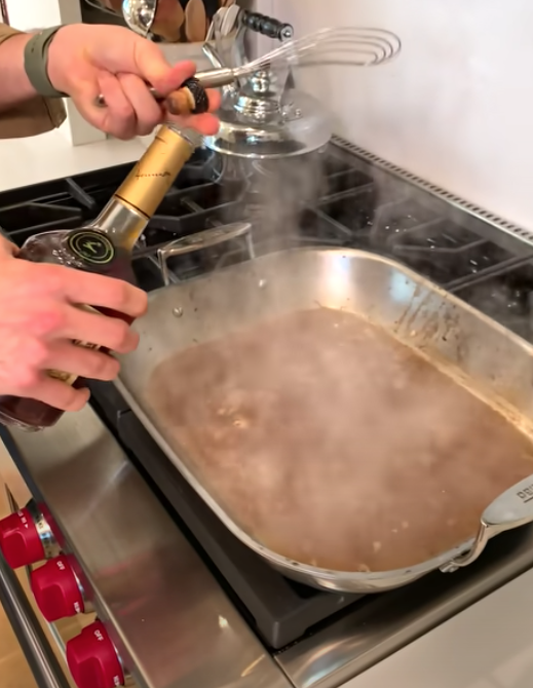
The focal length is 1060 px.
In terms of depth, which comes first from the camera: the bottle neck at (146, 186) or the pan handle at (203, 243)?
The bottle neck
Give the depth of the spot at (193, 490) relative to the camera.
About 75.5 cm
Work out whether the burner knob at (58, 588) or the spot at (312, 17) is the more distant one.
The spot at (312, 17)
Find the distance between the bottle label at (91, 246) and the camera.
About 75.0 cm
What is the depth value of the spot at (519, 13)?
About 95.7 cm
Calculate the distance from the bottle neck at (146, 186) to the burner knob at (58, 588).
About 29.1 cm
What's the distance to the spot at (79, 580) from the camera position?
About 75.4 cm
